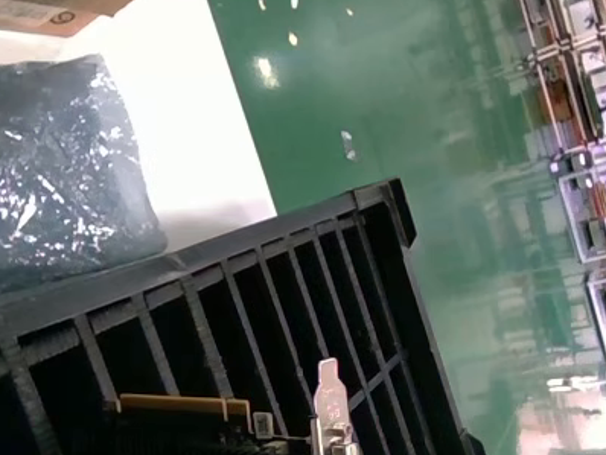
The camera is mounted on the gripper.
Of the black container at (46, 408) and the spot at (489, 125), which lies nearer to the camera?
The black container at (46, 408) is closest.
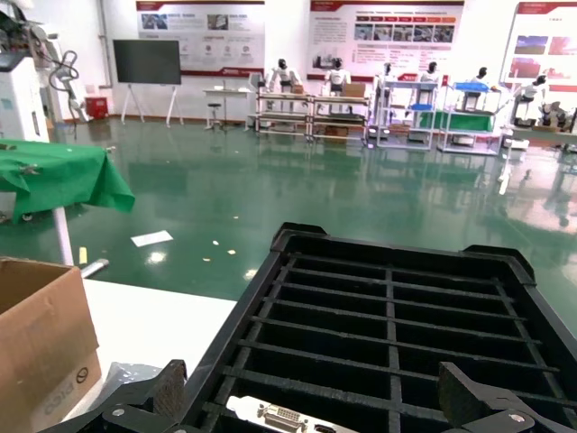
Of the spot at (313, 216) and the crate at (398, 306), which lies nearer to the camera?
The crate at (398, 306) is closest.
